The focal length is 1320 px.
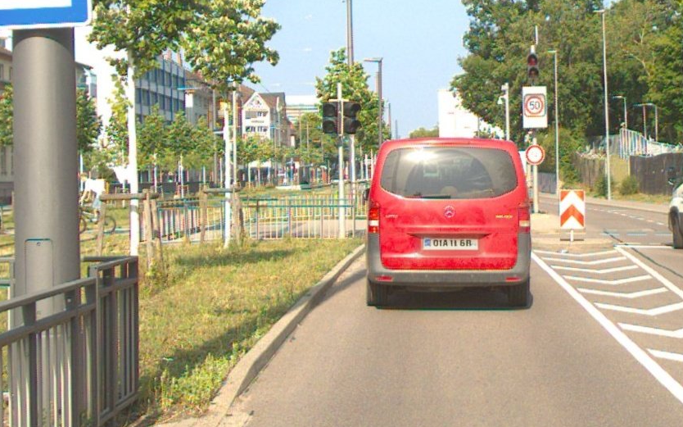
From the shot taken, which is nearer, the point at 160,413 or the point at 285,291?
the point at 160,413

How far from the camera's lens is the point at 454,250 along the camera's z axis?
1411cm

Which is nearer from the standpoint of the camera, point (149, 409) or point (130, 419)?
point (130, 419)

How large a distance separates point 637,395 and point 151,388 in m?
3.27

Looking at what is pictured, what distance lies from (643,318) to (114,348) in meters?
7.42

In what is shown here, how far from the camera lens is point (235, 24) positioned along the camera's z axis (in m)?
25.4

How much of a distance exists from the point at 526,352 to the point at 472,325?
1.97 meters

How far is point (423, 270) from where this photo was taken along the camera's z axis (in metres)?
14.1

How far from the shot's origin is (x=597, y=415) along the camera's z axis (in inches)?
325

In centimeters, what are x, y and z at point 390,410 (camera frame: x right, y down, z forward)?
(32, 122, 863)

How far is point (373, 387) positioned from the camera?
9429 millimetres

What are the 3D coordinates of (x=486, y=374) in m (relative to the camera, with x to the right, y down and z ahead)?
(1.11, 1.17, 10.11)

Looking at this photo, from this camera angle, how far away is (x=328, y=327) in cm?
1319

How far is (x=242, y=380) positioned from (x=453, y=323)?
14.1ft

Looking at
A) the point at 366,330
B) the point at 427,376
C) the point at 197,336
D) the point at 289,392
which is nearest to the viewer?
the point at 289,392

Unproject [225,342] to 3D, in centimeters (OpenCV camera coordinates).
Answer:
(-94, 100, 1099)

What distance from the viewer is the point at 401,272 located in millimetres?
14104

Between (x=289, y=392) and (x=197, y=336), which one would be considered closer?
(x=289, y=392)

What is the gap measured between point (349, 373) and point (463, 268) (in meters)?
4.16

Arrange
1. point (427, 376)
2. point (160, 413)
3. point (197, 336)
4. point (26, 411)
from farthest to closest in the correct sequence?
point (197, 336)
point (427, 376)
point (160, 413)
point (26, 411)

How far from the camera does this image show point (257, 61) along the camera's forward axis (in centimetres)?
2643

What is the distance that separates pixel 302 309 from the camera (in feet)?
45.4

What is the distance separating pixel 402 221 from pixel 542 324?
1.90 metres
